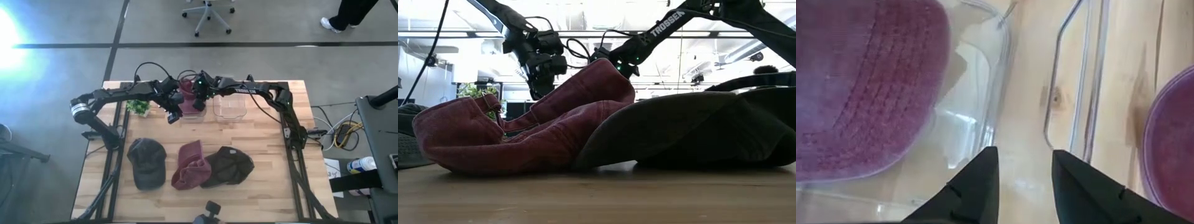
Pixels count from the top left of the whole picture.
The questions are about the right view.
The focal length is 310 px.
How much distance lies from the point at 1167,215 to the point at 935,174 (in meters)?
0.15

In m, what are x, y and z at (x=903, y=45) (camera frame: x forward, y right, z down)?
(0.157, -0.046, -0.034)

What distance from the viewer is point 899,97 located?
0.16 meters

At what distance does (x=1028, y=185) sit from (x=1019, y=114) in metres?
0.05

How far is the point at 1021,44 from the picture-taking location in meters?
0.22

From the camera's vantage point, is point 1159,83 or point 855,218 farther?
point 1159,83

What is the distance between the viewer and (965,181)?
78 mm

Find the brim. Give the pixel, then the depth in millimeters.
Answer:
(820, 77), 142 millimeters

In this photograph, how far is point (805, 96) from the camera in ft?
0.46

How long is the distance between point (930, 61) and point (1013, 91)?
0.241ft

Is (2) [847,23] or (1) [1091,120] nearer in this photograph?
(2) [847,23]

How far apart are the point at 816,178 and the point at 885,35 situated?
0.08 m

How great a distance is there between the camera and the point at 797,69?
13.8 centimetres

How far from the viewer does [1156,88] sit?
0.808ft

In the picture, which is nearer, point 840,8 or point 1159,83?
point 840,8

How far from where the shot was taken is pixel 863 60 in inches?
5.85

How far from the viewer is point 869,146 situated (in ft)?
0.52

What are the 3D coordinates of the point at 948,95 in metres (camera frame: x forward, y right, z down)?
(0.206, -0.031, -0.011)
